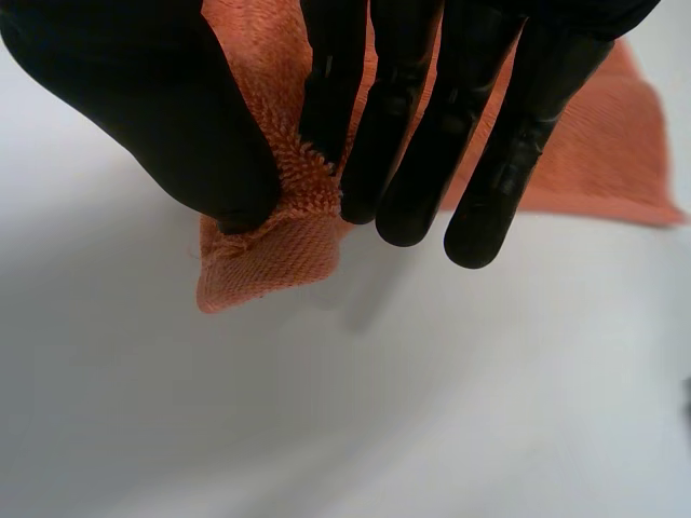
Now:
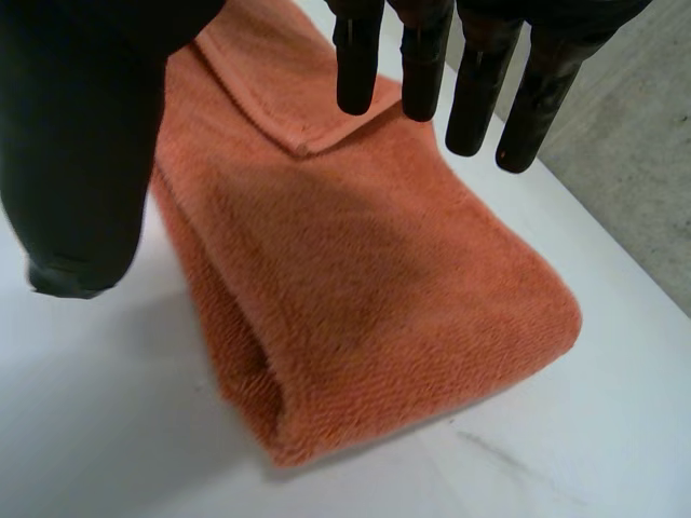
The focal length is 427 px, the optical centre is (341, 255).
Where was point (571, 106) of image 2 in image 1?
out of view
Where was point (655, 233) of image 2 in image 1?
out of view
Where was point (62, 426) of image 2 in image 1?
out of view
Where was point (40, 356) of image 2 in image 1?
out of view
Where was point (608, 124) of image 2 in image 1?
out of view
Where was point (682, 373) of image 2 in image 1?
out of view
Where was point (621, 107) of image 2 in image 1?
out of view
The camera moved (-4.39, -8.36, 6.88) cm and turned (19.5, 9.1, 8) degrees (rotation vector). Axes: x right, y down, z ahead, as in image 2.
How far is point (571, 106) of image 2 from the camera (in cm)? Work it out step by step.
Same point in image 1: out of view, so can't triangulate
Depth ≈ 60.4 cm
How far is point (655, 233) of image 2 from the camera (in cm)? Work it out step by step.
Same point in image 1: out of view, so can't triangulate
Depth ≈ 55.7 cm
